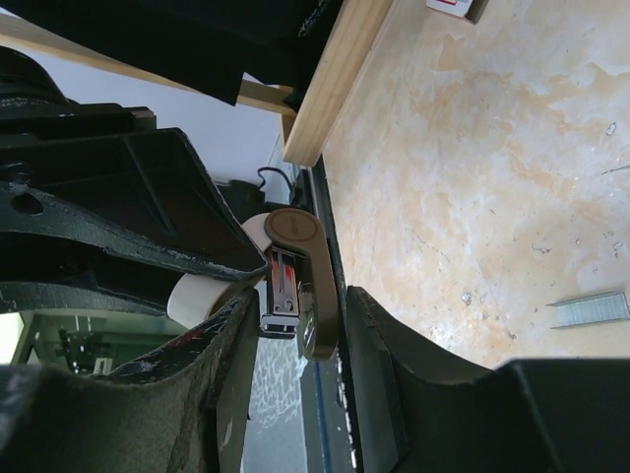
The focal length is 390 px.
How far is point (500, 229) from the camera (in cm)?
24.6
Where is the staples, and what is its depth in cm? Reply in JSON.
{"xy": [589, 308], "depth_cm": 18.7}
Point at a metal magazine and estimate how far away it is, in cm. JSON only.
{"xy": [281, 293], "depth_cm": 14.3}
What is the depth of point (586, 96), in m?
0.203
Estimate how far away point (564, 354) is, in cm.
19.7
